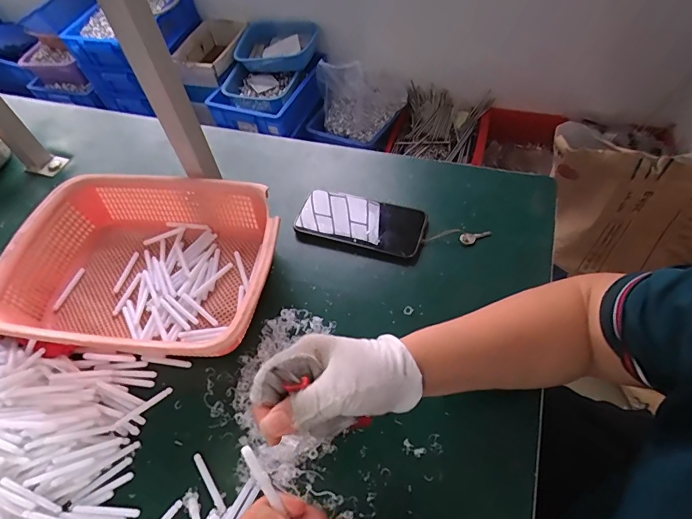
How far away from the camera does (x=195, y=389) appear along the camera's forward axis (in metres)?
0.434

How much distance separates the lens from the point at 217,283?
50.0cm

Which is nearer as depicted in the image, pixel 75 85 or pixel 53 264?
pixel 53 264

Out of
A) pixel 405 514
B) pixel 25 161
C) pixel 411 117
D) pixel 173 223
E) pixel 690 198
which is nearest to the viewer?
pixel 405 514

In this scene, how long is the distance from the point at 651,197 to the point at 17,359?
106.2cm

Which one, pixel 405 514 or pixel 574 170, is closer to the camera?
pixel 405 514

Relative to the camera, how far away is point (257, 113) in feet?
4.399

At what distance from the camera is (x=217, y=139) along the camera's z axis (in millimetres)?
641

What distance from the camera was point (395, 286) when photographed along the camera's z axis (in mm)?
482

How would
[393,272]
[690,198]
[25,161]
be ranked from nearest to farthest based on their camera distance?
[393,272] → [25,161] → [690,198]

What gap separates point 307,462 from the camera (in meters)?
0.387

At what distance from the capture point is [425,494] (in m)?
0.367

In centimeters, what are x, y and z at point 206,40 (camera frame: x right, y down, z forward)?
(-50.1, -78.8, 150.1)

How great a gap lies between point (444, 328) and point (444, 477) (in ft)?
0.452

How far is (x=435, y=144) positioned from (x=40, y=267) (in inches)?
47.74

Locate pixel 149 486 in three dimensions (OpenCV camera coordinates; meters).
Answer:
(-0.185, 0.212, 0.386)

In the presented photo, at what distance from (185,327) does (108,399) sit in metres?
0.103

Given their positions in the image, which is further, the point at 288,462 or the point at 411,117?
the point at 411,117

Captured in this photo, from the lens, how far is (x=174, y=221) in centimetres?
54.7

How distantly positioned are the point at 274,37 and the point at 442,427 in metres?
1.405

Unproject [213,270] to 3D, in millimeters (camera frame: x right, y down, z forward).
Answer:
(-162, 13, 506)

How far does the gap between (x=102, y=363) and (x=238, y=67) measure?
1241 millimetres

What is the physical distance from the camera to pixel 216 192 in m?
0.508
